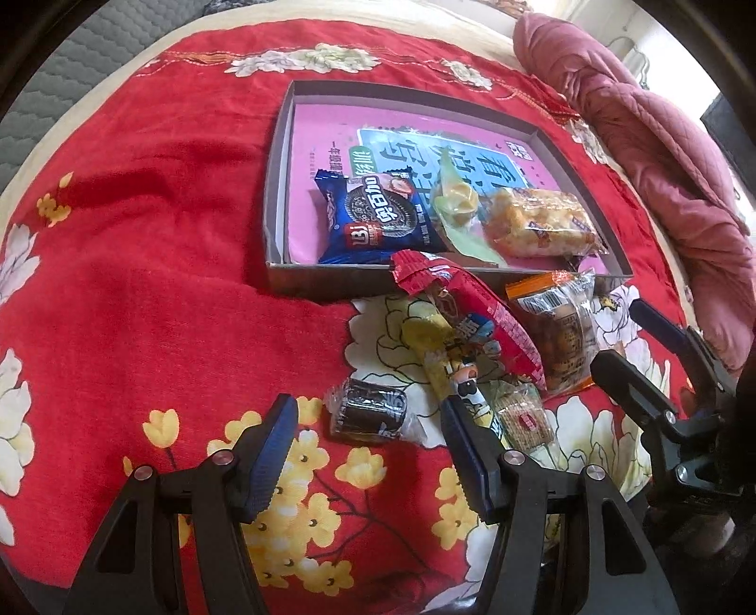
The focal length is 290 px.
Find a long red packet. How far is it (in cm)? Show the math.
Pixel: (481, 321)
Opposite edges: (456, 336), (493, 293)
Apparent span = sqrt((493 - 456)^2 + (336 - 293)^2) = 57 px
Real span ≈ 2.5 cm
Depth = focal length * real span / apparent span = 290 * 2.5 / 57 = 12.7 cm
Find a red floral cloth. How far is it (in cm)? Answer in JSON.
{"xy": [145, 306], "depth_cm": 11.4}
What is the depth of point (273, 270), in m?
0.122
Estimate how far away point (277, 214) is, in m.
0.149
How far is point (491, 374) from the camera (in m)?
0.140
